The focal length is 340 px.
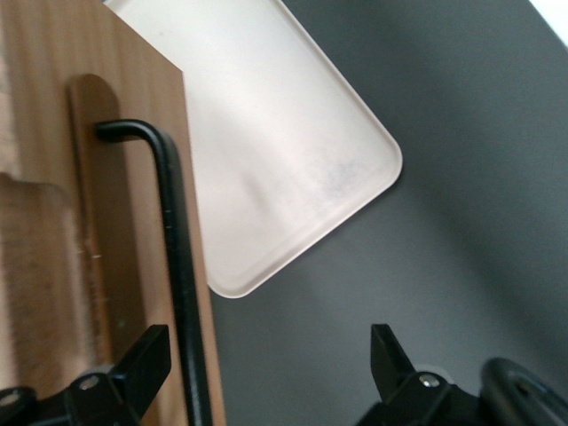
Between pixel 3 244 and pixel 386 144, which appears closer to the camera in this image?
pixel 3 244

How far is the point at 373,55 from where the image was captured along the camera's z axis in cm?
36.8

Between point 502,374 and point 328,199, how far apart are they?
0.298 metres

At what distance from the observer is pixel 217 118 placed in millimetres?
401

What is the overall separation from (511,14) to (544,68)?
6.4 cm

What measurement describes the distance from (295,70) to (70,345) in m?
0.344

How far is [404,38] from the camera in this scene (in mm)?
362

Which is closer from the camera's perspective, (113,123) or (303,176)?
(113,123)

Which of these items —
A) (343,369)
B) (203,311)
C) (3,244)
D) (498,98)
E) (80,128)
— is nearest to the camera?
(3,244)

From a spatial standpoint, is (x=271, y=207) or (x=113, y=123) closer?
(x=113, y=123)

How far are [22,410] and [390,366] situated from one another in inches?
4.10

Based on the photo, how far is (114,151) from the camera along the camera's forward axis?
15.9 centimetres

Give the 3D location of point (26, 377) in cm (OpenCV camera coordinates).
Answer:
(-8.4, 5.3, 10.8)

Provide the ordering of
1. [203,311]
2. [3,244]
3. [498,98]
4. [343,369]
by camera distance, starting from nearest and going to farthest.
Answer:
1. [3,244]
2. [203,311]
3. [498,98]
4. [343,369]

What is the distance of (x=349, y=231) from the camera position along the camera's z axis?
1.263ft

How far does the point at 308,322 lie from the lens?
40.0cm

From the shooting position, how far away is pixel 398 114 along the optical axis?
0.368 metres

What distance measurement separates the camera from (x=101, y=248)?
0.142m

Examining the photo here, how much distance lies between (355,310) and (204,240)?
0.195 meters

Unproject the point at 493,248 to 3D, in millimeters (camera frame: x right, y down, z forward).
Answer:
(218, 37, 361)

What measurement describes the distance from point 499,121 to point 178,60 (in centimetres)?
36.4

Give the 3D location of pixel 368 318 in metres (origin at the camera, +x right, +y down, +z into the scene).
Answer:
(0.091, 0.119, 0.388)

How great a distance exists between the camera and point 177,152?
150 mm
